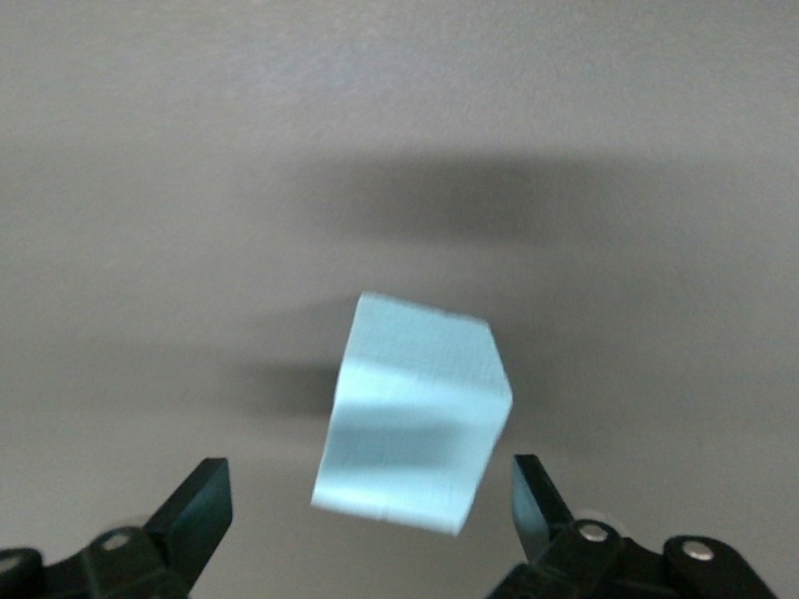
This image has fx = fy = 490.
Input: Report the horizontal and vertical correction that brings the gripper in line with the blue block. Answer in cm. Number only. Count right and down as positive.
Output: 1.6, -3.6
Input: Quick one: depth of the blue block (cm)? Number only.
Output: 15.4
